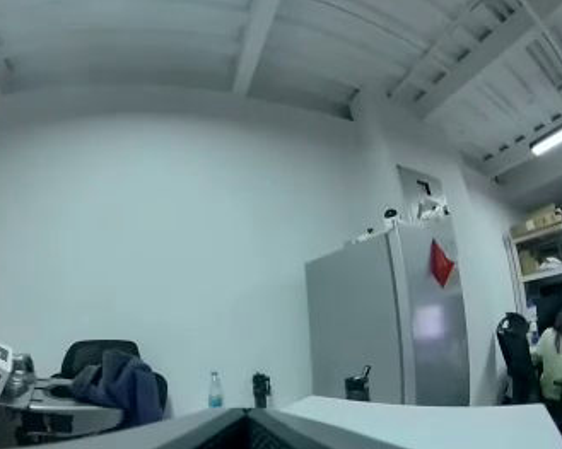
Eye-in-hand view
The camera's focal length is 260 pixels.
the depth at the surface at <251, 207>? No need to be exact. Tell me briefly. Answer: The range from the camera to the surface at <251, 207> is 1.4 metres.
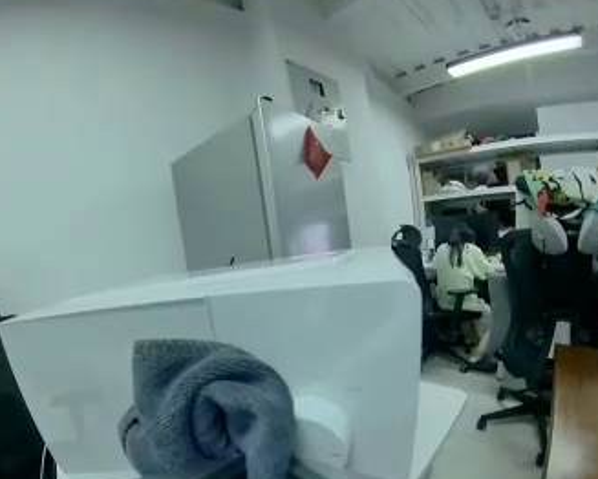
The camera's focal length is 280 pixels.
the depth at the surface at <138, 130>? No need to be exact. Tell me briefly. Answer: The range from the camera to the surface at <138, 130> is 1.2 metres.
